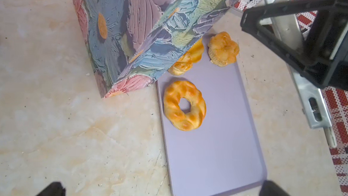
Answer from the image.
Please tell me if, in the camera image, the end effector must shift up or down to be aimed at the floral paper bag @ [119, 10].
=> Up
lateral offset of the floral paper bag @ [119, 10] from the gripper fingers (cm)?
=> Left: 4.8 cm
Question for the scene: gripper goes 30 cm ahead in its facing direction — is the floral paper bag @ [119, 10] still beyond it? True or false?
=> False
